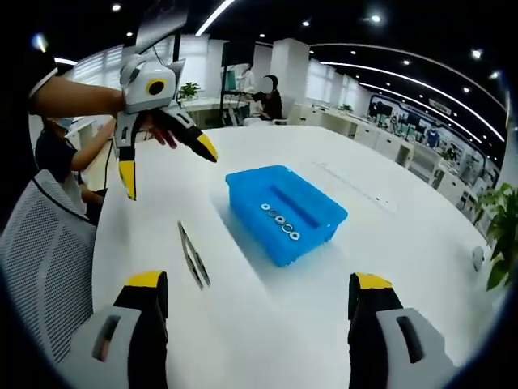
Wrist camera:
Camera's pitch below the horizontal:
35°
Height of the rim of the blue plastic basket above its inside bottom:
0.048 m
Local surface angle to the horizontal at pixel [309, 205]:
85°
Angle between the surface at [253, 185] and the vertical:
7°
